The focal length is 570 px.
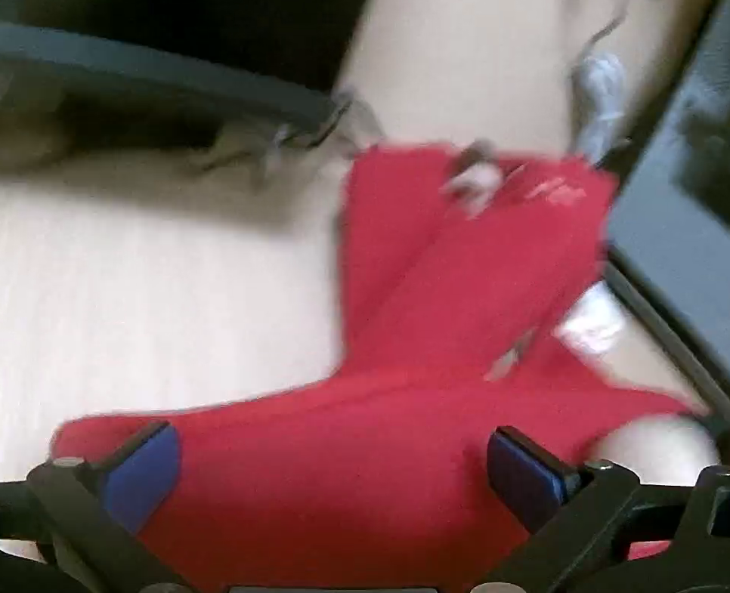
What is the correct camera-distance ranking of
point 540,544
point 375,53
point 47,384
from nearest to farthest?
1. point 540,544
2. point 47,384
3. point 375,53

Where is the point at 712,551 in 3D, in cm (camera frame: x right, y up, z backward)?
(5.2, -3.7, -6.3)

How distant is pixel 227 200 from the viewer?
0.345m

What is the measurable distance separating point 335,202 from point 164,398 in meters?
0.231

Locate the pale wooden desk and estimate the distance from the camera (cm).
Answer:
[65, 312], 21.6 cm

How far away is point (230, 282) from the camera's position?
11.13 inches

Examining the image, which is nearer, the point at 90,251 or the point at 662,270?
the point at 90,251

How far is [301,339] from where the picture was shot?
27.3cm

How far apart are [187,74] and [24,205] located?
125 millimetres

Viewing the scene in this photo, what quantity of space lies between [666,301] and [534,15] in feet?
0.987

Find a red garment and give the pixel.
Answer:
[405,387]

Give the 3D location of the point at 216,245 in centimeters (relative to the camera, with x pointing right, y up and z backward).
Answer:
(-8.3, 2.8, -30.1)

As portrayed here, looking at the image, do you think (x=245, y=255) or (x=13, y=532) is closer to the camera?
(x=13, y=532)

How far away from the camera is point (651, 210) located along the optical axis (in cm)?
50.4

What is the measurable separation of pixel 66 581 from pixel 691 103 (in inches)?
23.17

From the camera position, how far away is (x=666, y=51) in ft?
1.629

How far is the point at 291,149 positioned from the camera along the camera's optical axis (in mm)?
431

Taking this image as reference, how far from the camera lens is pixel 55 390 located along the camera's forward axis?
18.5 centimetres

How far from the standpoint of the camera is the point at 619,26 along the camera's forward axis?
46.6 centimetres
